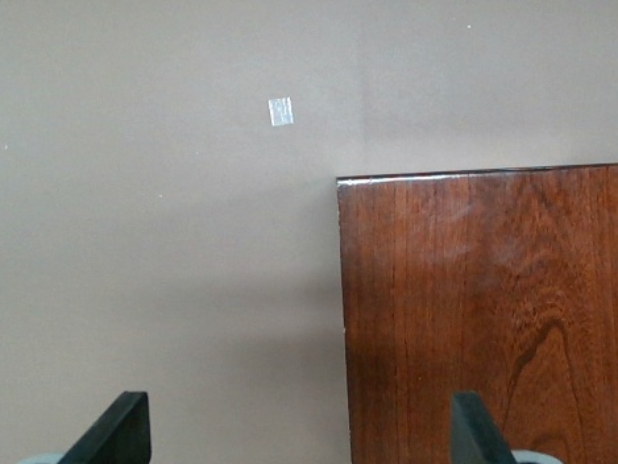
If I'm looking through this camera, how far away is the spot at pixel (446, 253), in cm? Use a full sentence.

Along the camera's viewing axis, the spot at pixel (446, 253) is 36.9 centimeters out.

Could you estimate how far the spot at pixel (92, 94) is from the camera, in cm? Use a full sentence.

The distance from the camera to the spot at pixel (92, 94) is 57.6 centimeters.

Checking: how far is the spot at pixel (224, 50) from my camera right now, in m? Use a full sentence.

The depth of the spot at pixel (224, 50) is 0.564 meters.

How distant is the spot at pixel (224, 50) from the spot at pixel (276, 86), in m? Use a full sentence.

The vector from the spot at pixel (276, 86) to the spot at pixel (224, 50) has a length of 0.069 meters.

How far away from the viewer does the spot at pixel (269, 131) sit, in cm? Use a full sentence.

The distance between the lens and the spot at pixel (269, 131) is 57.2 centimeters.

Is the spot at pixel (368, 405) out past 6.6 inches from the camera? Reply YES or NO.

YES

